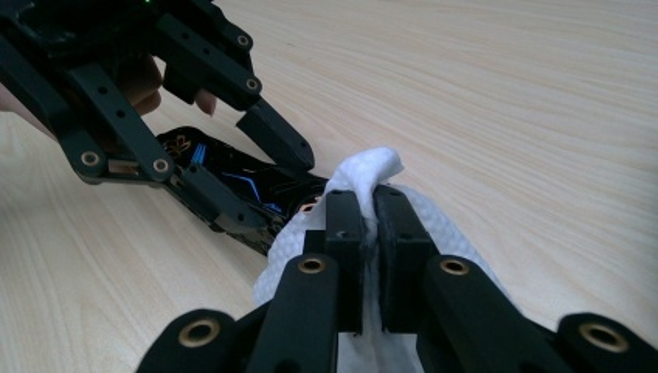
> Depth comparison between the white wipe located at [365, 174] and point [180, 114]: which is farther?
point [180, 114]
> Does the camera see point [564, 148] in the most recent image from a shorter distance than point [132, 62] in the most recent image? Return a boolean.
false
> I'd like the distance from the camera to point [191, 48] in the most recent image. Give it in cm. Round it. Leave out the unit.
14
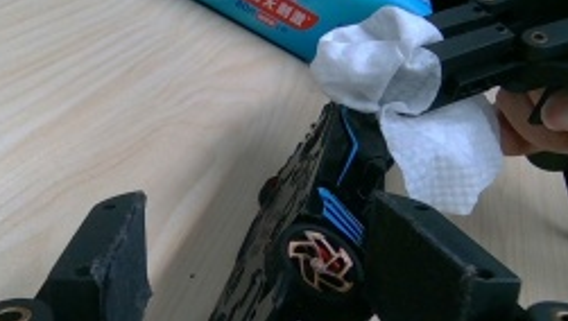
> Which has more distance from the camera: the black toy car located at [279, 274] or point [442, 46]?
point [442, 46]
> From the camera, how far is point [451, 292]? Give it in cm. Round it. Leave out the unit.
7
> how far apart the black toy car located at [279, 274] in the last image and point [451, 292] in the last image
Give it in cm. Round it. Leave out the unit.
3
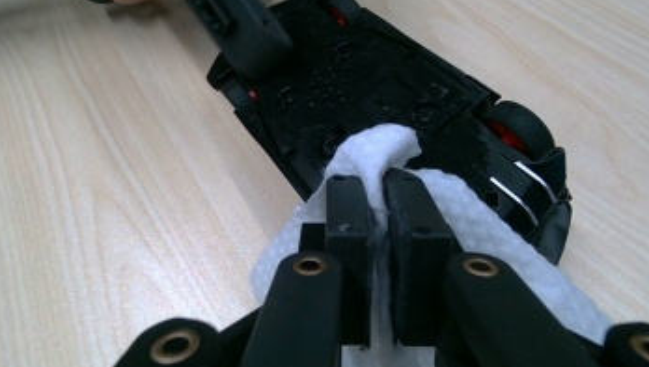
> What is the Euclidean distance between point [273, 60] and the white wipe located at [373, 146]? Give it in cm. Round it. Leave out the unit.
6
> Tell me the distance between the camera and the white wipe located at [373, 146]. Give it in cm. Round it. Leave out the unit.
10
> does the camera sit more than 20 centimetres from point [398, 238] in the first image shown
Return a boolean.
false
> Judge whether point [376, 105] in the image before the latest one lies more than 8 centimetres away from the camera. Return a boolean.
true
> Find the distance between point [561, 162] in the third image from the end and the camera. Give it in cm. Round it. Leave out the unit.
21
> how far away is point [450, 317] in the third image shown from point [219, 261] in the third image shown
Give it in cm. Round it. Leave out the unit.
10
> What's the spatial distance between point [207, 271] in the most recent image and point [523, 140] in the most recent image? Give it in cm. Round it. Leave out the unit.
11
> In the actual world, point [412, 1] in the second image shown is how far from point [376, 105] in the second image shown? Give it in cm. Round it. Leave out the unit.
16
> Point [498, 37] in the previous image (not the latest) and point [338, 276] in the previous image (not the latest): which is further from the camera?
point [498, 37] in the previous image (not the latest)
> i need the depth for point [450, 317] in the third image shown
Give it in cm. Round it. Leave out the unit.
7
